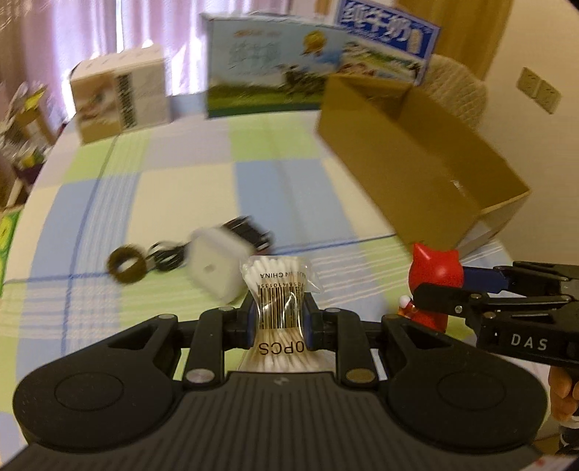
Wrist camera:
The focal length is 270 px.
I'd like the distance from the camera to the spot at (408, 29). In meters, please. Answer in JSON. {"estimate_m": 0.421}
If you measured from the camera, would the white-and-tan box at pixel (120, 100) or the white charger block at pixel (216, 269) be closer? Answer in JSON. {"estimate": "white charger block"}
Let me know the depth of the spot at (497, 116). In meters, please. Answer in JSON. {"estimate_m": 0.708}
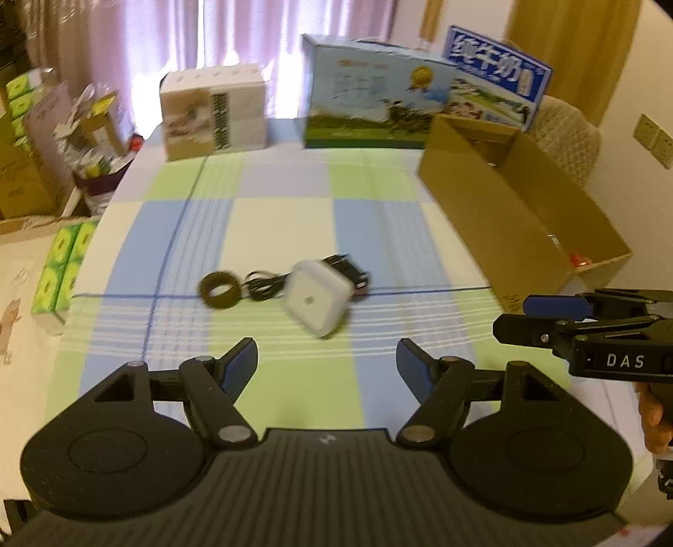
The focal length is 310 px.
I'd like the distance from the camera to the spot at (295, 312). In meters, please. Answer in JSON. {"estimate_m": 0.327}
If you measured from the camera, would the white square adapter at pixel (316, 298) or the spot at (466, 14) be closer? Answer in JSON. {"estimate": "white square adapter at pixel (316, 298)"}
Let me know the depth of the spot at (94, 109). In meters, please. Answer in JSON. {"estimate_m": 0.711}
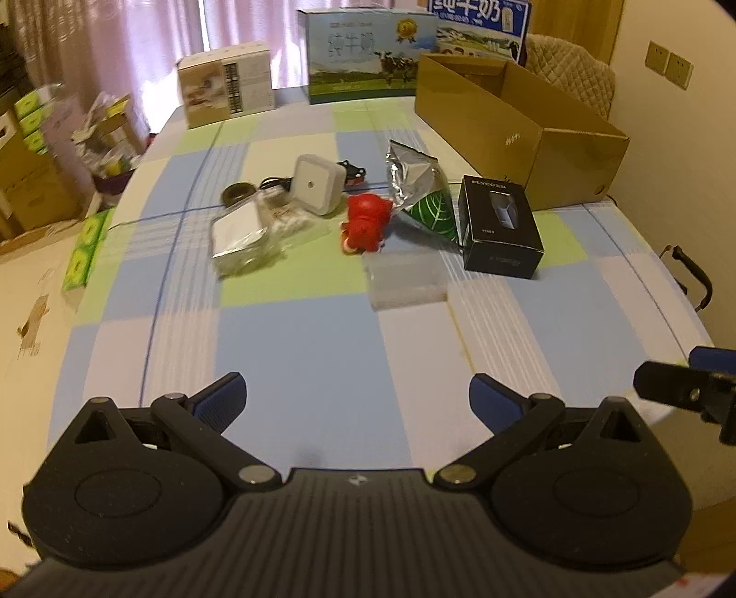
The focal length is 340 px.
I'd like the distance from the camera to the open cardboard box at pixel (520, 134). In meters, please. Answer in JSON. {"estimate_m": 0.357}
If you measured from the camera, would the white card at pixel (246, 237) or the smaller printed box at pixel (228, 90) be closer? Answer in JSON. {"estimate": "white card"}
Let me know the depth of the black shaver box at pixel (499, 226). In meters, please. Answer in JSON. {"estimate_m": 0.331}
